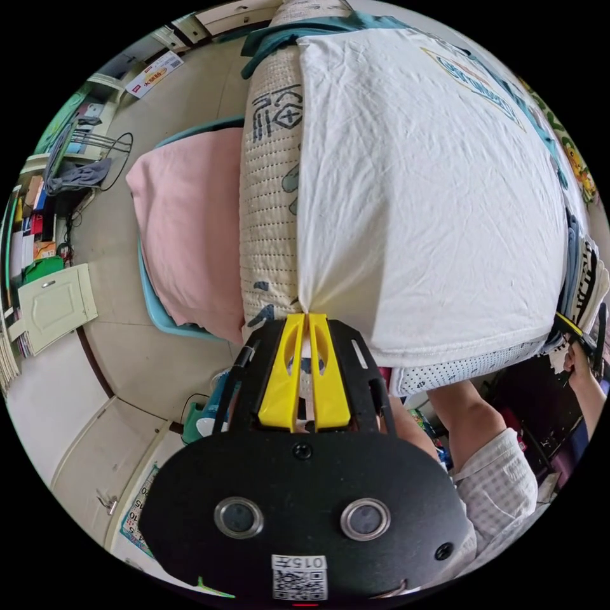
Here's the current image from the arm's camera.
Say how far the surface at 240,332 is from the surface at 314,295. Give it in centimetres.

roughly 30.5 centimetres

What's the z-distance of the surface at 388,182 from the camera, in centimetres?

roughly 14.1 centimetres

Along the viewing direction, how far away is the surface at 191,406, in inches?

roughly 46.7 inches

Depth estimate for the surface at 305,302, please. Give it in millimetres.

roughly 201 millimetres

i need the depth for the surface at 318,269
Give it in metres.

roughly 0.187 metres

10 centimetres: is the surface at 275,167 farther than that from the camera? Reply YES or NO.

YES

